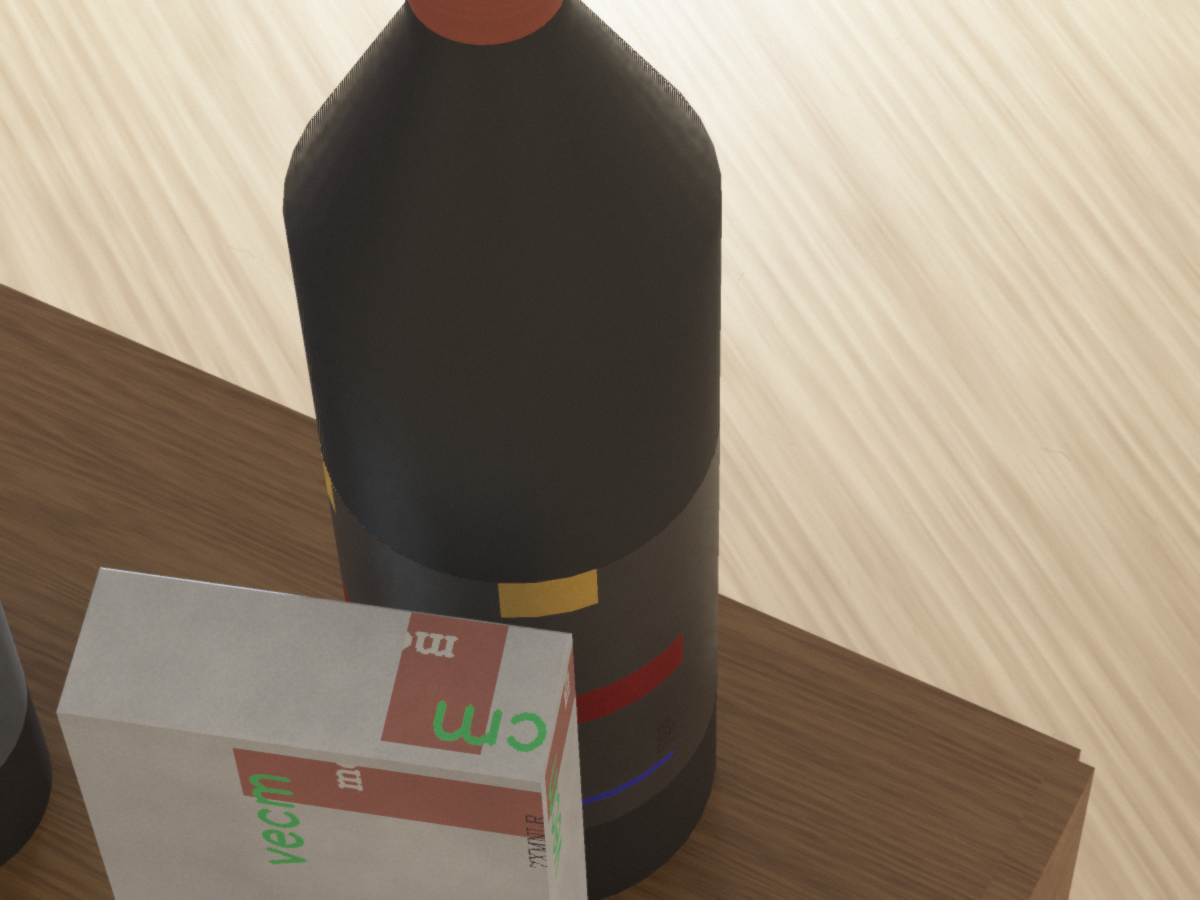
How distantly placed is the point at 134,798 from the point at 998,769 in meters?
0.25

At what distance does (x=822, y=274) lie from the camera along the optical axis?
157.8 centimetres

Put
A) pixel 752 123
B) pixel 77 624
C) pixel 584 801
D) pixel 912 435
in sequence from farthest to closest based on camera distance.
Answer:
1. pixel 752 123
2. pixel 912 435
3. pixel 77 624
4. pixel 584 801

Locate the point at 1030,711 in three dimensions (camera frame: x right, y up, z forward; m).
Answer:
(0.182, -0.111, 1.447)

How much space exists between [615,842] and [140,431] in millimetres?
194

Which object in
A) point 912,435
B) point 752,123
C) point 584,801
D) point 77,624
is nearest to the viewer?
point 584,801

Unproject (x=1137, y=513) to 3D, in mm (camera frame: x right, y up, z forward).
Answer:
(236, -28, 1501)

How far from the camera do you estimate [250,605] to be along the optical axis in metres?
0.70

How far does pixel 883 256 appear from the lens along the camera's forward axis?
158.3cm

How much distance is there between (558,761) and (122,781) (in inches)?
3.59

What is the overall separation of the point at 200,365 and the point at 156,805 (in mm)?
852

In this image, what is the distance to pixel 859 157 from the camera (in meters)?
1.62

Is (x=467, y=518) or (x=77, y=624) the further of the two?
(x=77, y=624)

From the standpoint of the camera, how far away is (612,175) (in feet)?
2.13

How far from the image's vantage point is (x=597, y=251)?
65.2 centimetres

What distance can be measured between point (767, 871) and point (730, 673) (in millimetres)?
58

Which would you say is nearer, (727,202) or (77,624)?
(77,624)

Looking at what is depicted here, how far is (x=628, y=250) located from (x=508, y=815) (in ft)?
0.40

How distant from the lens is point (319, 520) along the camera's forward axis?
0.92 meters

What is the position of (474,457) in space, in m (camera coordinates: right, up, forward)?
(-0.025, -0.002, 0.684)

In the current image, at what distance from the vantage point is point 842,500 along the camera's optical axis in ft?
4.95

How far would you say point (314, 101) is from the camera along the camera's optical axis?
164.2cm
